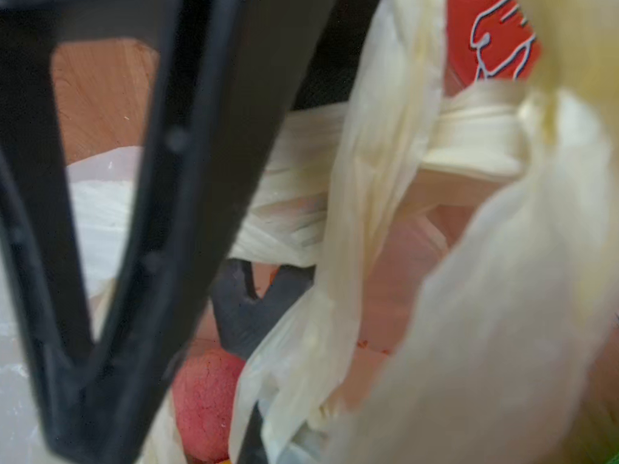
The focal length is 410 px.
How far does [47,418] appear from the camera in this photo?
69 millimetres

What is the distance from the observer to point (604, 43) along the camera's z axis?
5.0 cm

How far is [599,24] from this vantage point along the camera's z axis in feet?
0.164

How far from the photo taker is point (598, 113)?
0.172 ft
